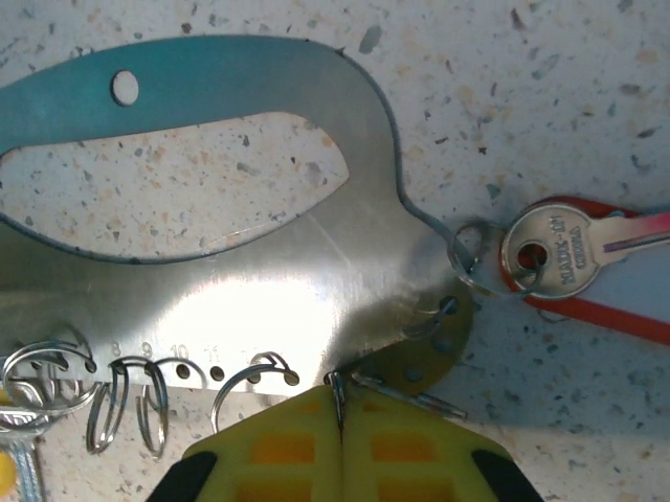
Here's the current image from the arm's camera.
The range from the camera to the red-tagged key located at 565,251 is 8 cm.
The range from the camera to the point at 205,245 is 10 cm.
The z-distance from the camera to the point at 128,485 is 12 cm.
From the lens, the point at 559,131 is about 7 cm away.
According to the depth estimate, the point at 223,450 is 6 cm from the camera.
